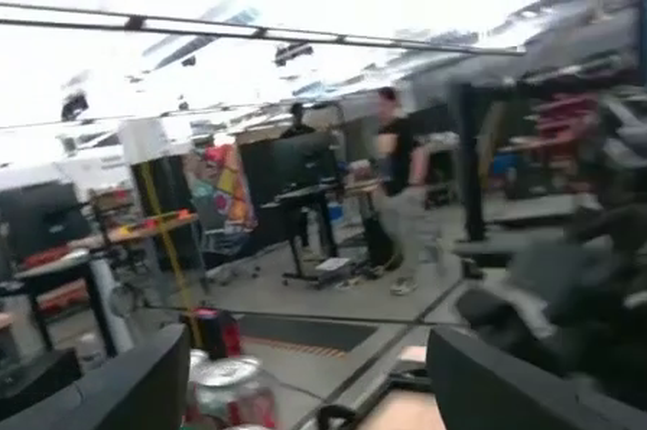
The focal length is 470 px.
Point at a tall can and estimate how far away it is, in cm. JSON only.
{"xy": [236, 396], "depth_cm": 37.2}
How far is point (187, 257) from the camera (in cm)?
475.0
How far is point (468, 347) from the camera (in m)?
0.09
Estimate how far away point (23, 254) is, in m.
2.96
